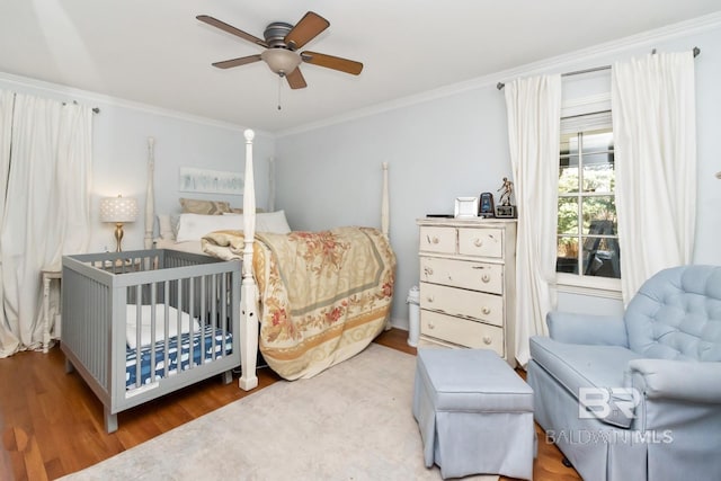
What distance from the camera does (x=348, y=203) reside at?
3971 mm

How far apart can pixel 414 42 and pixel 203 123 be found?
2.87 metres

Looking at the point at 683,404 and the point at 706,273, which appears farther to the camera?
the point at 706,273

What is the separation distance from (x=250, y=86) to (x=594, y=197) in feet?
9.87

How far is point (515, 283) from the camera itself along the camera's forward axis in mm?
2611

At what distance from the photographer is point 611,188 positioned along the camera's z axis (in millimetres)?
2459

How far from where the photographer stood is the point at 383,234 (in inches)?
132

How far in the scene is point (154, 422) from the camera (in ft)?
6.03

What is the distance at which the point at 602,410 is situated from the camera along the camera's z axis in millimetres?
1343

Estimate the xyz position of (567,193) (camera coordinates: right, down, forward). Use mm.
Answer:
(1621, -371, 2625)

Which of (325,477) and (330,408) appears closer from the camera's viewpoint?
(325,477)

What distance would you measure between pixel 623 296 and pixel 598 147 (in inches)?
43.5

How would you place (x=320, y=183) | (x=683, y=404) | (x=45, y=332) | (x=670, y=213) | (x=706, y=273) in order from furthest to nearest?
1. (x=320, y=183)
2. (x=45, y=332)
3. (x=670, y=213)
4. (x=706, y=273)
5. (x=683, y=404)

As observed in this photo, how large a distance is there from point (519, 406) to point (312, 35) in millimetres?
2053

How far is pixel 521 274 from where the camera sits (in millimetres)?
2598

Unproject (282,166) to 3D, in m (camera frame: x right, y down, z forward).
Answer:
(-1.11, -1.05, 4.73)

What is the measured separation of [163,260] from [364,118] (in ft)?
8.25

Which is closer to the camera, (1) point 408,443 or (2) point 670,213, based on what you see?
(1) point 408,443

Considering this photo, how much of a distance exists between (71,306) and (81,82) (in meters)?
2.04

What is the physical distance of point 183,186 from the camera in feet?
12.8

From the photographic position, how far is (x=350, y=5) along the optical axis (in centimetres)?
187

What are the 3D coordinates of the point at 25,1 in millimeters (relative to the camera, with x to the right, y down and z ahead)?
(-1855, -1322, 1854)

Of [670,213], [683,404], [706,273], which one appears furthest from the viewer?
[670,213]
